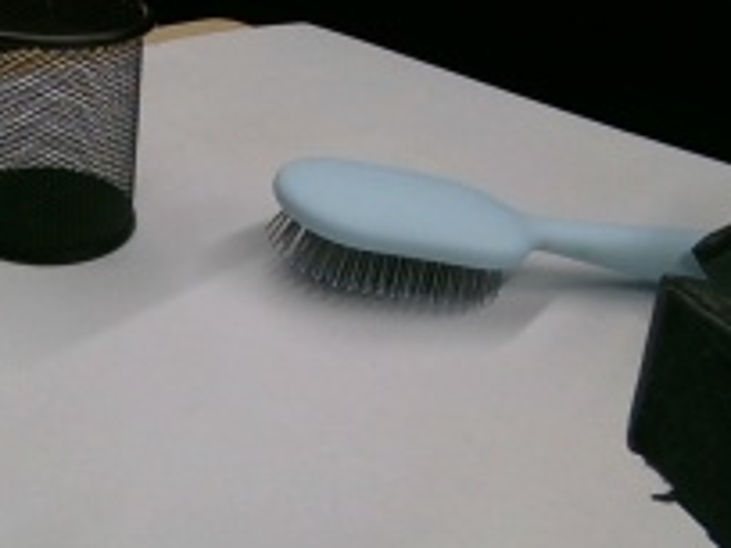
The spot at (102, 478) or the spot at (173, 338): which one is nearer the camera?
a) the spot at (102, 478)
b) the spot at (173, 338)
a
The spot at (184, 470) or the spot at (170, 148): which one is nearer the camera?
a) the spot at (184, 470)
b) the spot at (170, 148)
a
The spot at (679, 170) or the spot at (37, 395): which one is nearer the camera?
a) the spot at (679, 170)
b) the spot at (37, 395)
b
How far is it from the spot at (102, 478) over to the spot at (173, 338)?
a) 13 millimeters
b) 24 millimeters
c) 77 millimeters
d) 43 millimeters
c
How far away from the viewer does the spot at (274, 119) sit?
a) 321 millimeters
b) 202 millimeters
c) 509 millimeters
c
How far is the spot at (170, 148) away from the spot at (274, 119)?
a) 90 millimeters
b) 46 millimeters
a
What's the as-the-crow-flies distance from the spot at (679, 170) to the spot at (37, 395)?
a) 478 millimeters
b) 311 millimeters
a
